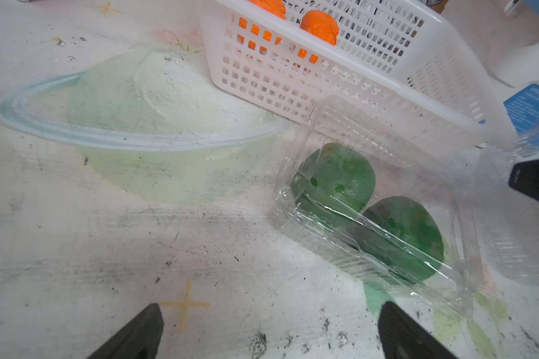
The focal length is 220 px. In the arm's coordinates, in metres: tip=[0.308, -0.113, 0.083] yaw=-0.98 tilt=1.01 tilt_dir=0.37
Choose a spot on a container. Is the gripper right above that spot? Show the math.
Container: at (330, 172)
Where the gripper would land: (239, 319)
Offset right in the image: about 0.060 m
Offset up in the image: about 0.101 m
Image right, in the arm's axes = (cos(yaw), sin(yaw)) = (cos(-0.98), sin(-0.98)) = (0.557, -0.830)
Image up, in the arm's axes = (-sin(yaw), cos(yaw)) = (0.830, 0.557)
Move = offset right * image right + offset up * image up = 0.060 * (0.557, -0.830) + 0.101 * (0.830, 0.557) = (0.117, 0.006) m
New position = tip + move = (0.308, -0.113) + (0.117, 0.006) = (0.425, -0.107) m
Length of the move = sqrt(0.117^2 + 0.006^2) = 0.117 m
Lined up (within 0.02 m)? 0.117 >= 0.02, so no
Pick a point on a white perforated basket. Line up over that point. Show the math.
White perforated basket: at (402, 66)
Where the gripper would land: (239, 319)
Offset right in the image: about 0.245 m
Offset up in the image: about 0.345 m
Image right, in the arm's axes = (cos(yaw), sin(yaw)) = (cos(-0.98), sin(-0.98)) = (0.557, -0.830)
Image up, in the arm's axes = (-sin(yaw), cos(yaw)) = (0.830, 0.557)
Move = offset right * image right + offset up * image up = 0.245 * (0.557, -0.830) + 0.345 * (0.830, 0.557) = (0.423, -0.011) m
New position = tip + move = (0.308, -0.113) + (0.423, -0.011) = (0.731, -0.124) m
Length of the move = sqrt(0.423^2 + (-0.011)^2) = 0.423 m
Already lined up (within 0.02 m)? 0.423 >= 0.02, so no
